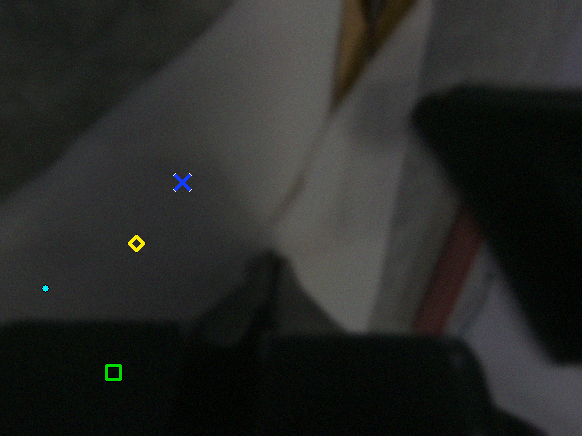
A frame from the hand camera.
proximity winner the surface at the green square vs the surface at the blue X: the surface at the green square
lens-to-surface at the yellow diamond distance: 104 millimetres
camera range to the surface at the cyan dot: 90 millimetres
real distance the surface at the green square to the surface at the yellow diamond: 79 millimetres
